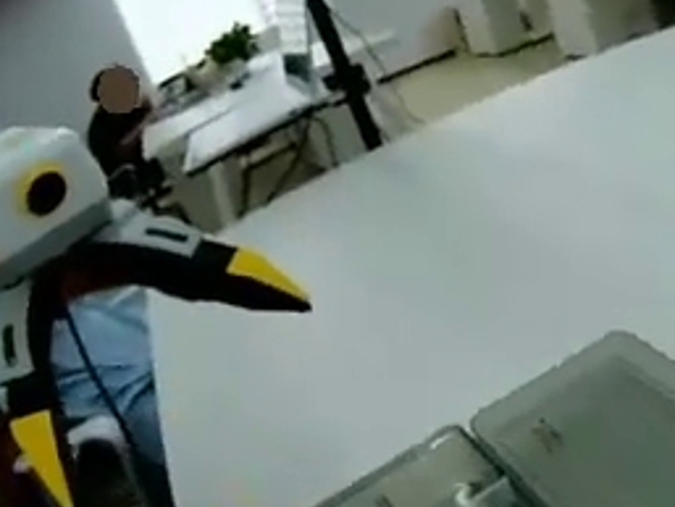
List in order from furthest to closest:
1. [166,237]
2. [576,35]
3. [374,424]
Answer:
[576,35], [374,424], [166,237]

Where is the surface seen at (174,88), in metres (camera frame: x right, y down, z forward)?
(-1.166, -1.171, 3.686)

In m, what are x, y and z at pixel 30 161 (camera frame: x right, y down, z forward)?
(-0.145, -0.047, 0.230)

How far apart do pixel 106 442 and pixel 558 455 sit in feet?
2.581

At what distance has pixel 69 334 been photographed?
1030 mm

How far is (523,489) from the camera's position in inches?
8.83

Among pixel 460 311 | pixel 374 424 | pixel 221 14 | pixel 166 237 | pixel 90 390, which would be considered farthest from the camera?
pixel 221 14

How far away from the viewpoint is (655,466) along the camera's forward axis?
0.224 metres

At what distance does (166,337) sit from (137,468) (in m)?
0.395

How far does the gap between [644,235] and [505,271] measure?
12.7 cm

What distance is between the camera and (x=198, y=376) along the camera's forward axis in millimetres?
511

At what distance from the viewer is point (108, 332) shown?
107.7cm

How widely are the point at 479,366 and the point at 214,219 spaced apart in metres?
2.714

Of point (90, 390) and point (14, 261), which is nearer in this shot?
point (14, 261)

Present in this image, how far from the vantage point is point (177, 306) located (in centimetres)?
67.7

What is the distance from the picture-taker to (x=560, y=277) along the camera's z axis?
418mm

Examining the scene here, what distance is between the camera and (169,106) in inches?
125.42

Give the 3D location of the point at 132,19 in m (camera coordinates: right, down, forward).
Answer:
(-1.893, -2.115, 4.459)

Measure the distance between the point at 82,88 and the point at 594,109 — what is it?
4852mm

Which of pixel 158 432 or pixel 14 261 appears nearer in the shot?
pixel 14 261

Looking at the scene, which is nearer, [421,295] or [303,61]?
[421,295]

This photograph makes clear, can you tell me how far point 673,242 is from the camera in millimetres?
395

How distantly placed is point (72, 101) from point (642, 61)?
15.924ft
